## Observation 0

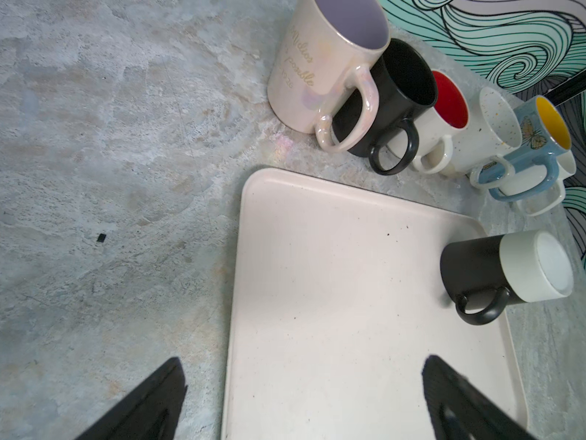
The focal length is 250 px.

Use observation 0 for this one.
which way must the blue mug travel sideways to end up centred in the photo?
Left
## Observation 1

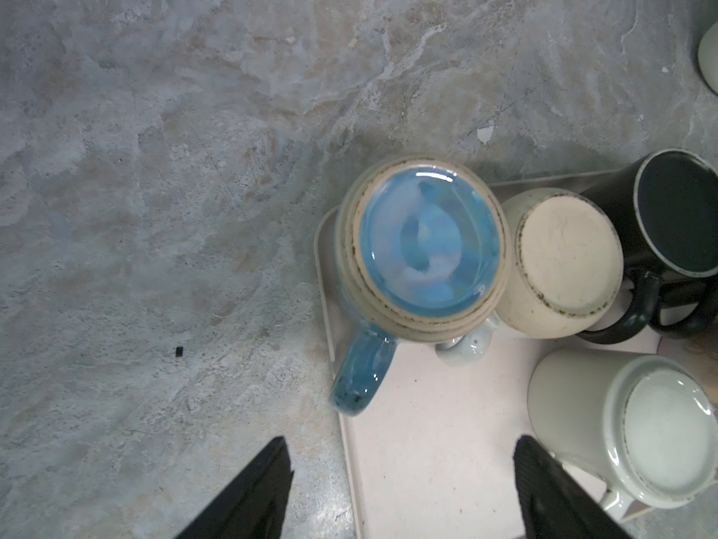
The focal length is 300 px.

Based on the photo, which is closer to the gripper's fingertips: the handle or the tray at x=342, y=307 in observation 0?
The tray
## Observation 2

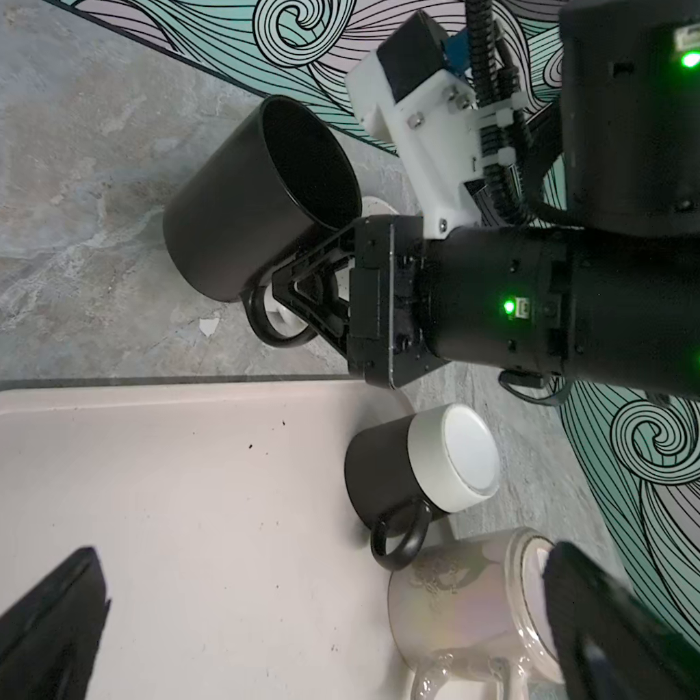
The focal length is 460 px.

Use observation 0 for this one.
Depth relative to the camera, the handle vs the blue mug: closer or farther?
Closer
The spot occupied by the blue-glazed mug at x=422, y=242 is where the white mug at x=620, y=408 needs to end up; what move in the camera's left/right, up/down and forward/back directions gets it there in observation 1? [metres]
Left by 0.118 metres, up by 0.086 metres, back by 0.040 metres
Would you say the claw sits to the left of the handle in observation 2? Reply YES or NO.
YES
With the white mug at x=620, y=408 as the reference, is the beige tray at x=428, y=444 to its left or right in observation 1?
Left
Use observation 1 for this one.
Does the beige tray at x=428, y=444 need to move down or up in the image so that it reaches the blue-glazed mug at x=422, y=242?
Up
